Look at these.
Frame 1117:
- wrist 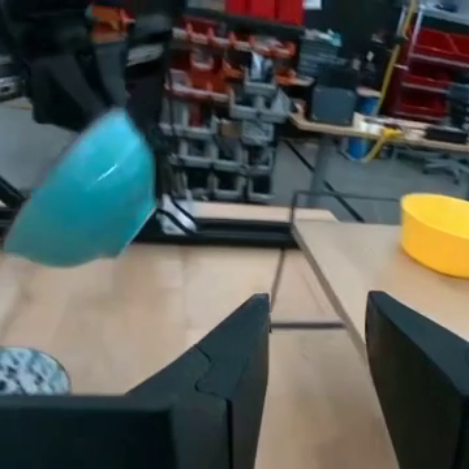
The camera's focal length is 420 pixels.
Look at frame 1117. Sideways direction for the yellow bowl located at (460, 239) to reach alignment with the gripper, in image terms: left.
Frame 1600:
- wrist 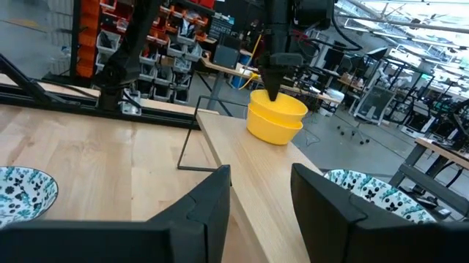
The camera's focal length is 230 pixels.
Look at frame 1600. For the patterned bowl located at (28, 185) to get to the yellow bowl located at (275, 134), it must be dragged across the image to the right.
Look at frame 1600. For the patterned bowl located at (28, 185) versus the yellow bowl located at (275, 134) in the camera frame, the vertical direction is down.
